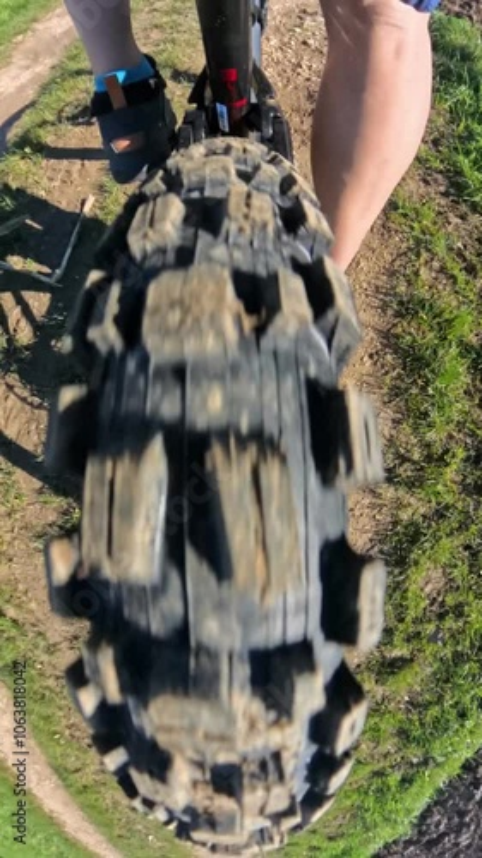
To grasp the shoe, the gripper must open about 0.11 m.
